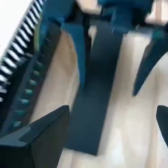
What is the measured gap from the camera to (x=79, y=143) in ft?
0.711

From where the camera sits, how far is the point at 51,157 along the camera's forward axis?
0.079 metres

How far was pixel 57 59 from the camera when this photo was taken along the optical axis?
0.290 meters

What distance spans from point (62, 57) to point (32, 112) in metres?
0.111

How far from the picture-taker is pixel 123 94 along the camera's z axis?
24.1 cm

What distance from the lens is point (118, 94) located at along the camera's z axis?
0.798 ft

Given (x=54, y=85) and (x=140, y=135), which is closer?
(x=140, y=135)

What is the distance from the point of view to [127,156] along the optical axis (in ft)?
0.669

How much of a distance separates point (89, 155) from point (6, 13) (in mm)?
351

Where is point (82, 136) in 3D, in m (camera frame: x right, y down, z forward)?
(-0.002, 0.076, 0.221)

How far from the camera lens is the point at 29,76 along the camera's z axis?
0.851ft

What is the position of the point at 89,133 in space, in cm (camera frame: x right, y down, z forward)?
(0.9, 7.3, 22.0)

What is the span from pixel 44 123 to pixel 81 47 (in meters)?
0.143

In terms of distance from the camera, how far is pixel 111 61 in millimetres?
265

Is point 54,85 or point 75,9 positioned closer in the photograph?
point 75,9

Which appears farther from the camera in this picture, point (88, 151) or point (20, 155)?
point (88, 151)

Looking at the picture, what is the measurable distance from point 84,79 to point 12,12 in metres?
0.261

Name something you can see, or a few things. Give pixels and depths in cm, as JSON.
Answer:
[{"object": "strip", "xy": [99, 88], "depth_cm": 24.7}]
